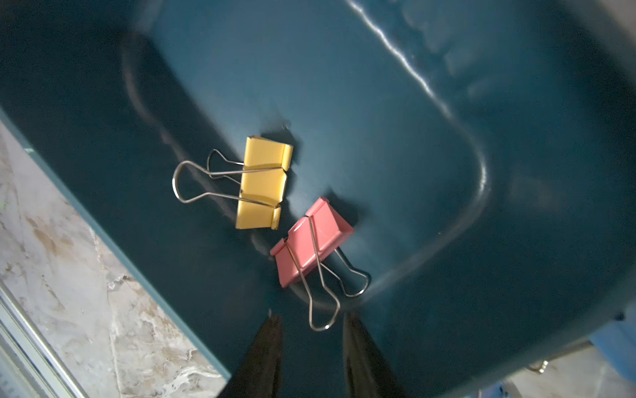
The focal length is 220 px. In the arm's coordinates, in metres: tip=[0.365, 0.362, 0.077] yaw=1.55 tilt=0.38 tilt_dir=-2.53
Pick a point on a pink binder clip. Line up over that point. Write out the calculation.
Pink binder clip: pixel (321, 231)
Going straight down, the gripper lands at: (333, 267)
Error right in the image ≈ -0.005 m
Error up in the image ≈ 0.028 m
Image right, in the arm's axes = (cos(yaw), sin(yaw)) = (cos(1.55), sin(1.55)) = (0.021, 1.000)
Image up, in the arm's axes = (-sin(yaw), cos(yaw)) = (-1.000, 0.021)
Move = error right × image right + error up × image up = -0.005 × (0.021, 1.000) + 0.028 × (-1.000, 0.021) = (-0.028, -0.004) m
New position = tip + move = (0.365, 0.362) + (-0.028, -0.004) = (0.337, 0.358) m
Length of the move = √((-0.028)² + (-0.004)²) = 0.028 m
Lined up already (within 0.02 m)? 0.028 ≥ 0.02, so no
